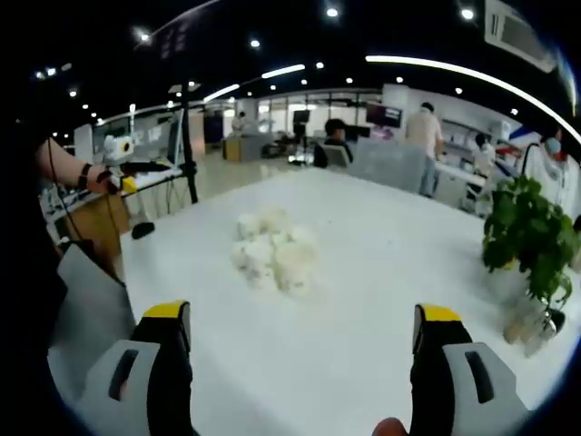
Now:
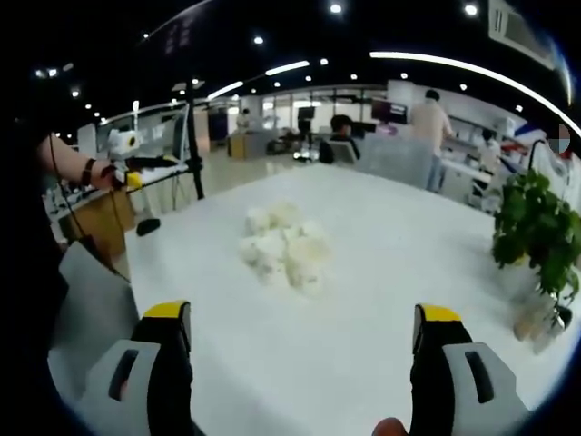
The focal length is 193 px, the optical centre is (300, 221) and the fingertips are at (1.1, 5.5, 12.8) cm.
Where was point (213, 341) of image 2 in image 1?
[209, 345]
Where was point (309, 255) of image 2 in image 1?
[297, 261]
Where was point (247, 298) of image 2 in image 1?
[237, 301]
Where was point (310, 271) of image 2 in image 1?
[297, 275]
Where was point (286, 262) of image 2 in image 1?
[274, 267]
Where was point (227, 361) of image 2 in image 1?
[220, 362]
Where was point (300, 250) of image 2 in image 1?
[287, 255]
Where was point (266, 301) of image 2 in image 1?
[258, 304]
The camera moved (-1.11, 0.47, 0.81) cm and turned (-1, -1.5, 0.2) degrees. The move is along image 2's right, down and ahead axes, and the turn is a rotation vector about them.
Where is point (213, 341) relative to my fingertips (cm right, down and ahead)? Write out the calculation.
Same point in image 1: (209, 345)
Lens distortion: too large to triangulate
Depth by eye ≈ 23.2 cm
Right of the camera ≈ -13.3 cm
Down from the camera ≈ 18.6 cm
Offset = (right, down, depth) - fingertips = (-13.3, 18.6, 23.2) - (1.1, 5.5, 12.8) = (-14.4, 13.1, 10.4) cm
Between the fingers? no
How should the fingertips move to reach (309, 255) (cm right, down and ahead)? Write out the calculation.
Same point in image 1: (297, 261)
Lens distortion: small
Without the rotation = (297, 261) rotated by (1, 1.5, -0.2) degrees = (302, 257)
Shift in x = 302 - 309 = -7 px, too small to triangulate
Depth by eye ≈ 32.2 cm
Right of the camera ≈ 1.5 cm
Down from the camera ≈ 5.9 cm
Offset = (right, down, depth) - fingertips = (1.5, 5.9, 32.2) - (1.1, 5.5, 12.8) = (0.4, 0.4, 19.4) cm
Between the fingers? no
